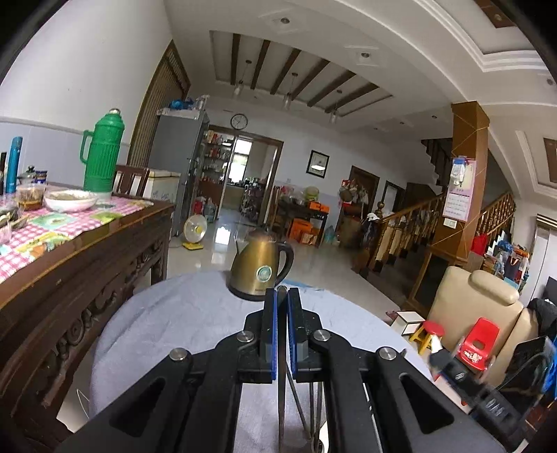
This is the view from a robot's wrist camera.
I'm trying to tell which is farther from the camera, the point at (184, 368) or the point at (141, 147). point at (141, 147)
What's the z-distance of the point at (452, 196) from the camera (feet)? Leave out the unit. 6
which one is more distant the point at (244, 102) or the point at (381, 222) point at (244, 102)
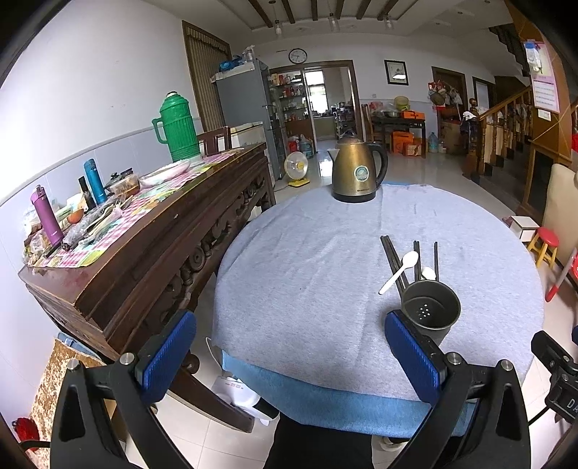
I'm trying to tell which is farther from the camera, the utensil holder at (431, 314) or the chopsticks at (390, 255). chopsticks
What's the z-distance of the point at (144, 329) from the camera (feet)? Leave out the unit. 1
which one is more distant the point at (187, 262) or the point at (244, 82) point at (244, 82)
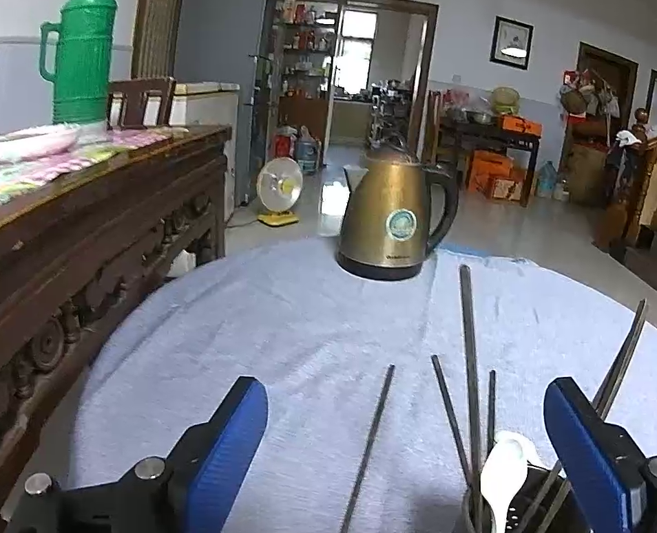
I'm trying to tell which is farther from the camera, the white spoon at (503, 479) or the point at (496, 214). point at (496, 214)
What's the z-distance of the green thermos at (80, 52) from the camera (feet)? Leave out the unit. 2
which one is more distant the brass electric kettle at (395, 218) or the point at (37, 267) brass electric kettle at (395, 218)
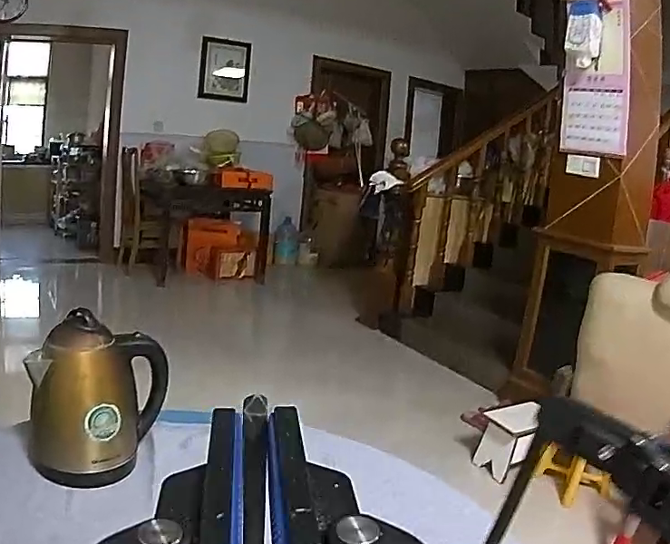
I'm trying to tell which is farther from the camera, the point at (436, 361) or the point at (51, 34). point at (51, 34)
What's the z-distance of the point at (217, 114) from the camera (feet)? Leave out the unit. 15
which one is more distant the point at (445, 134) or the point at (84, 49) point at (445, 134)
